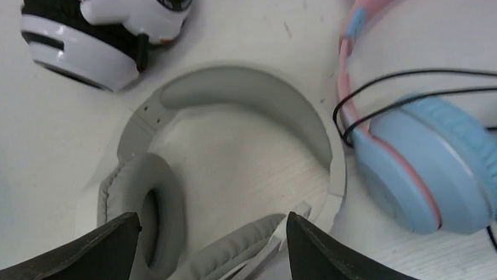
**Find: distance between gripper tips and the headband at (234, 88). Give it in inches. Just the number.**
5

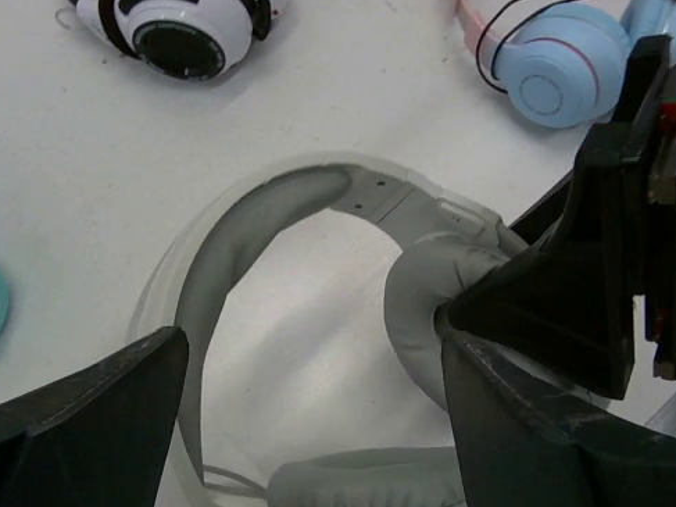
**Find: distance between gripper tips and the headband at (222, 240). Give it in inches. Just the number.**
3

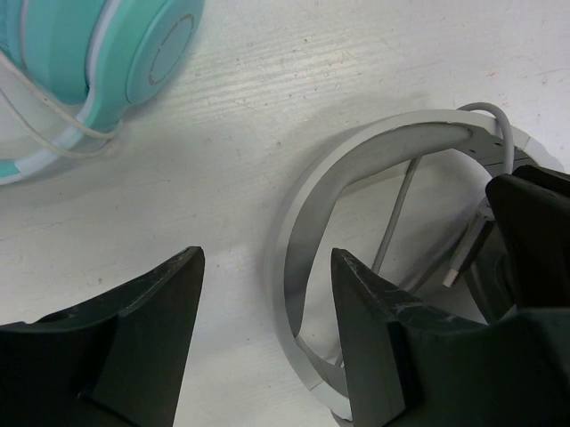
**Find: distance between gripper tips and the headband at (374, 147). Give it in inches. Just the number.**
3

